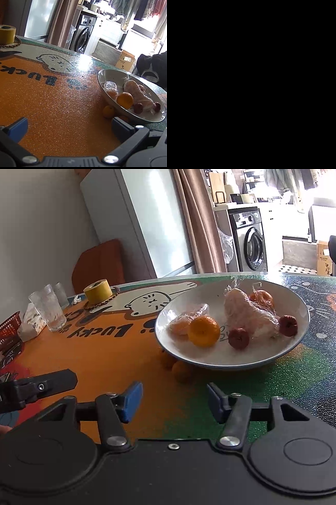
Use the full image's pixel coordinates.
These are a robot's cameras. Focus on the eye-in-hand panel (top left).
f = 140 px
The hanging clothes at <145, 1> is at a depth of 1.66 meters.
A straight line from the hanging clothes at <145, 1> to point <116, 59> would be 1.35 meters long.
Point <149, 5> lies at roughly 1.64 meters from the camera.
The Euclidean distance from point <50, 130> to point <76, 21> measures 1.55 meters.
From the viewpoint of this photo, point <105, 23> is 2.66 meters away.
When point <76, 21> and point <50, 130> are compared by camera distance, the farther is point <76, 21>.
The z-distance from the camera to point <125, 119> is 0.26 meters.
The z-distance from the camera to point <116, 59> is 2.77 meters.
